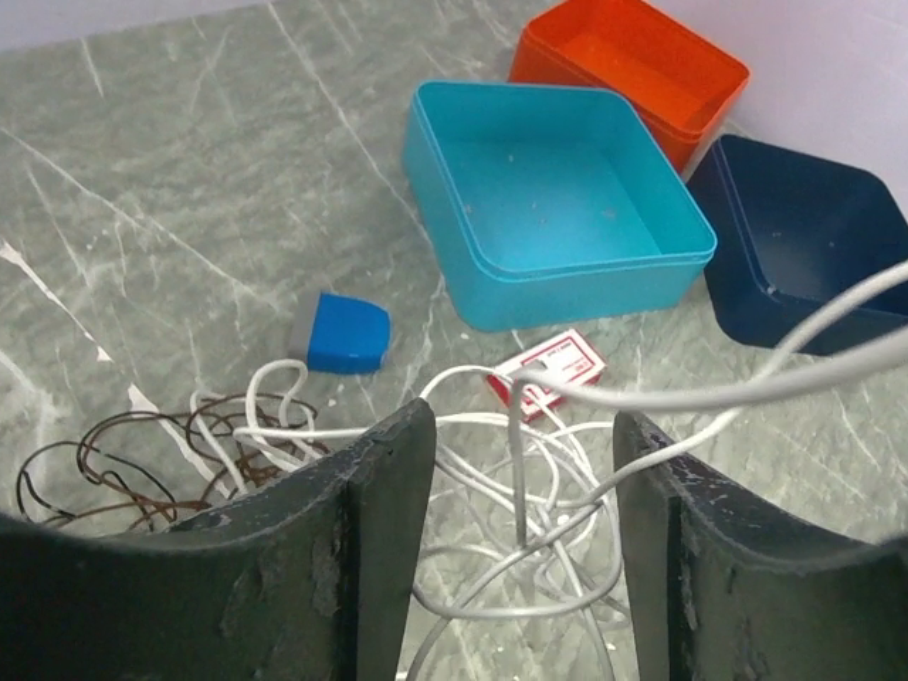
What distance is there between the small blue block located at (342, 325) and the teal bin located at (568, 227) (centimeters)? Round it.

20

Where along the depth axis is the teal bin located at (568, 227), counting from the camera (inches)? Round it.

19

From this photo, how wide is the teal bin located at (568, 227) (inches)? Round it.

8

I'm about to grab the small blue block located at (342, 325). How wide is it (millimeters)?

52

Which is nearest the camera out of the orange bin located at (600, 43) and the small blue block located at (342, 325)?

small blue block

